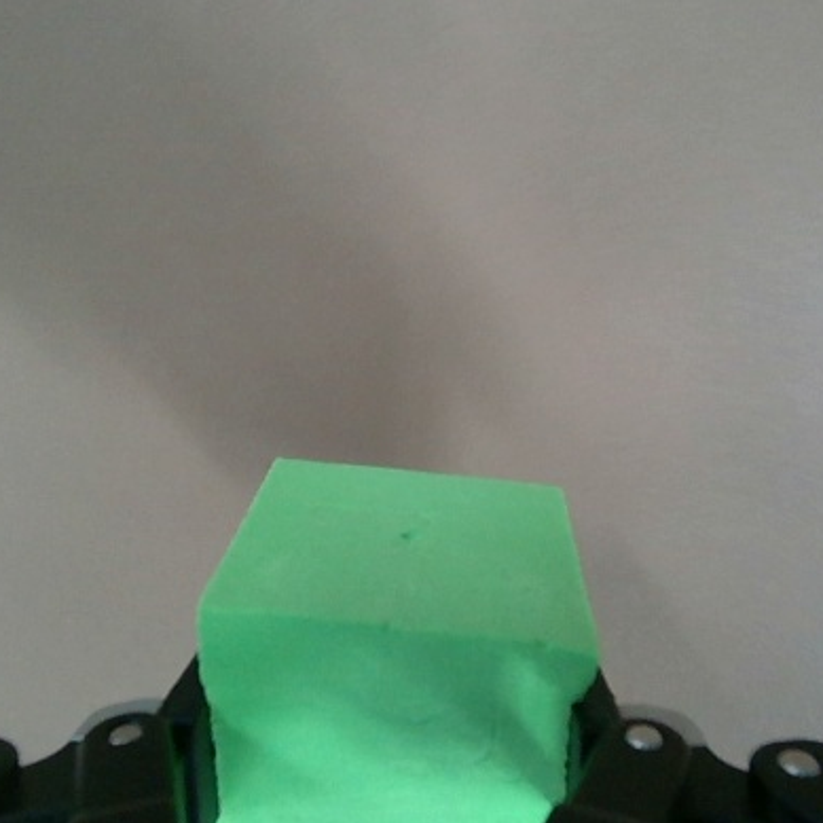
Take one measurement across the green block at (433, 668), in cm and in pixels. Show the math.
Real size ≈ 5.9 cm
Edges: (202, 668), (595, 668)
Size in pixels = 595 − 202 = 393 px
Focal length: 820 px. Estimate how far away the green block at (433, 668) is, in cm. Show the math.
Depth = focal length × real size ÷ size in pixels = 820 × 5.9 ÷ 393 = 12.3 cm
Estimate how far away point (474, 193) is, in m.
0.234
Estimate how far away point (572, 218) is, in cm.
23.2
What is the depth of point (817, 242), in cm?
22.4
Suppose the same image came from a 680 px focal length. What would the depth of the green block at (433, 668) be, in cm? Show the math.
Depth = focal length × real size ÷ size in pixels = 680 × 5.9 ÷ 393 = 10.2 cm
